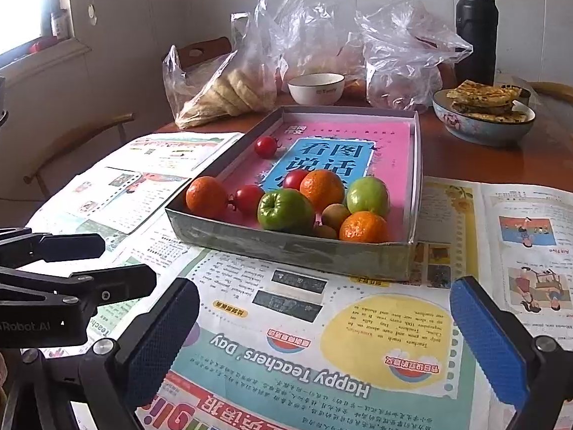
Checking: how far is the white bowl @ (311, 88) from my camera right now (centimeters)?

~54.3 centimeters

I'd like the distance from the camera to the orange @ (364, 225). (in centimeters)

~22.2 centimeters

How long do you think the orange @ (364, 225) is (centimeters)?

~3.5 centimeters

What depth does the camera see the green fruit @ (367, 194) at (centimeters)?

~25.2 centimeters

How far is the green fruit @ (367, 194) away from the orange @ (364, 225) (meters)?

~0.038 meters

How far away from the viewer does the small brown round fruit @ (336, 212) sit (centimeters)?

~25.5 centimeters

